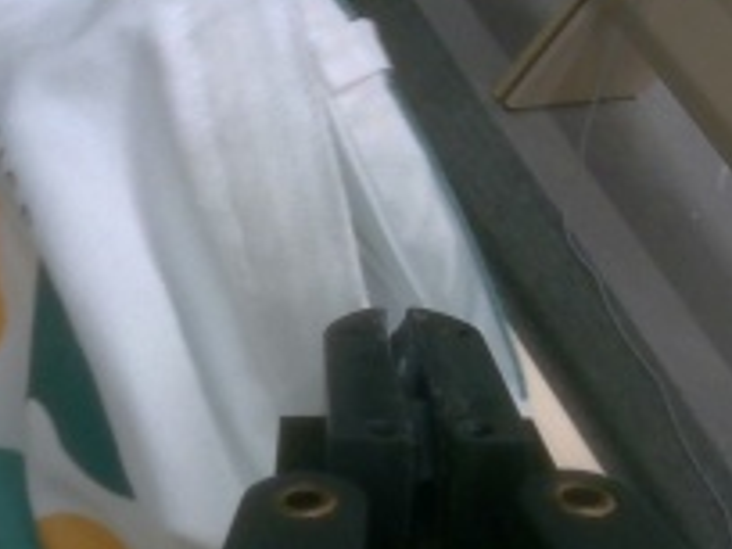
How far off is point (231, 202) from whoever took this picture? Roughly 0.5 ft.
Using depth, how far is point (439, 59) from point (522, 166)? About 1.0 ft.
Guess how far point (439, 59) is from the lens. It's roughly 5.6 ft from the lens.
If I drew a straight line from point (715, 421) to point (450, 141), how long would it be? My estimate is 2.4 ft.
